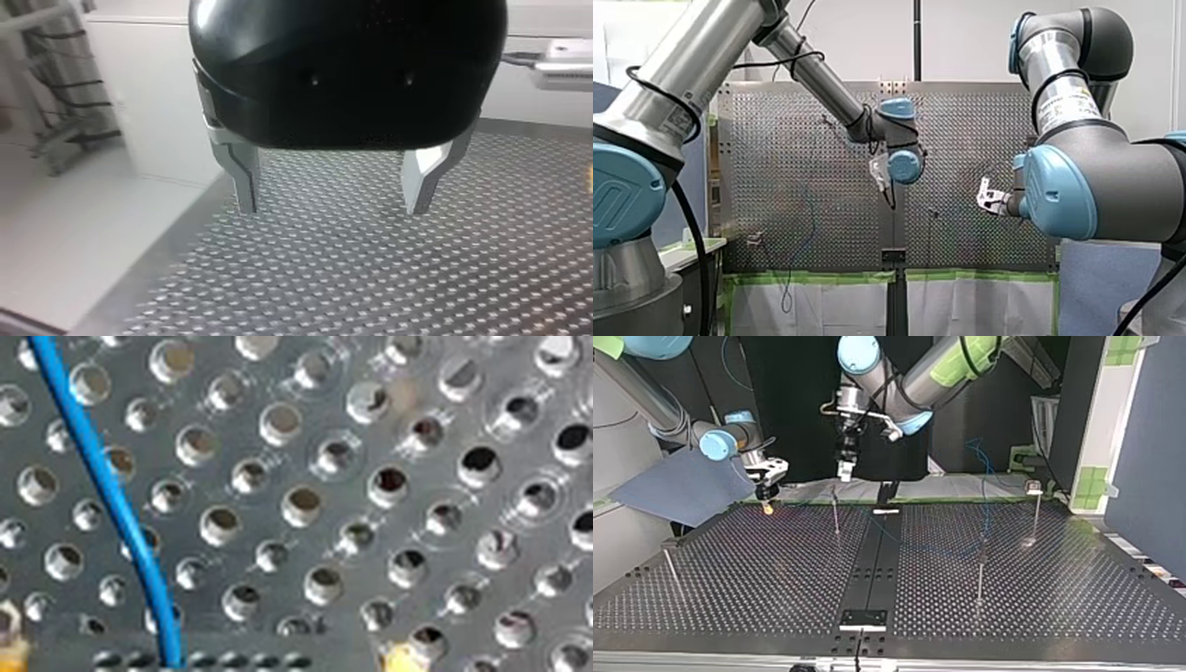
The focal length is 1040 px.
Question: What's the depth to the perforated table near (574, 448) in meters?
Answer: 0.238 metres

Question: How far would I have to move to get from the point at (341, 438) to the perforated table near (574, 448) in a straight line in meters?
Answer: 0.050 metres

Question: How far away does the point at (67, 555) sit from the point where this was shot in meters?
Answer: 0.252 metres

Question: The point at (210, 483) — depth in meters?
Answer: 0.242 metres

